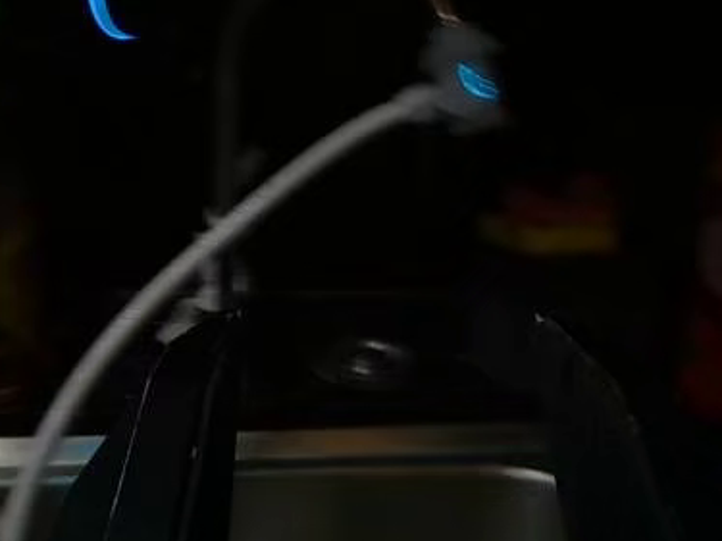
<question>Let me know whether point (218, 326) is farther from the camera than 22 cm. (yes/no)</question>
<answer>No.</answer>
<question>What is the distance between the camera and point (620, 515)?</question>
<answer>8.0 cm.</answer>
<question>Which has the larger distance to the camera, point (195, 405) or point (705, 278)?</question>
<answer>Point (705, 278).</answer>
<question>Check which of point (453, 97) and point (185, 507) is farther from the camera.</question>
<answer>Point (453, 97).</answer>
